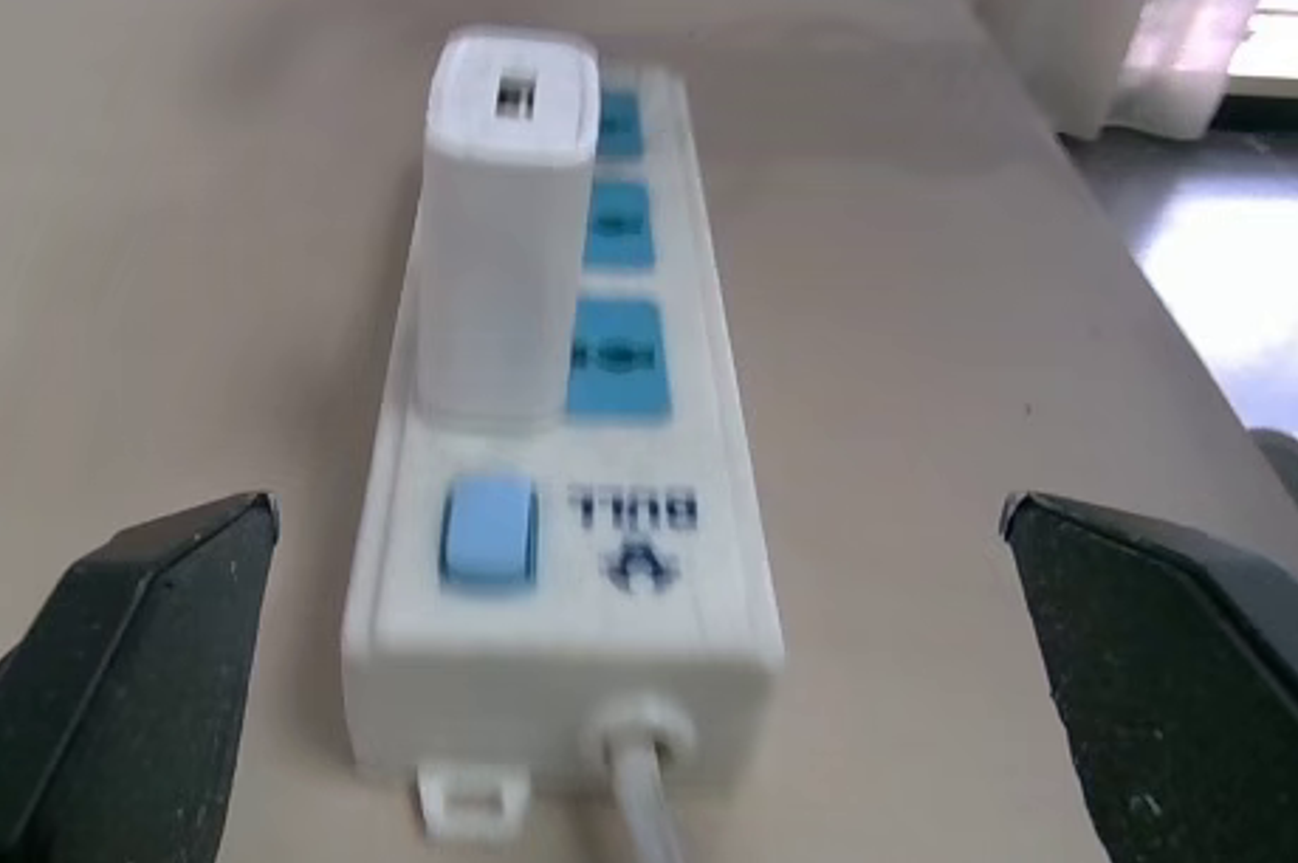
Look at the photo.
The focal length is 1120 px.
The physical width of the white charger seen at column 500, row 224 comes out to 2.2 centimetres.
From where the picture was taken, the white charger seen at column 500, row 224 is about 14.0 centimetres away.
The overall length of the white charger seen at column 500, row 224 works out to 5.5 centimetres.
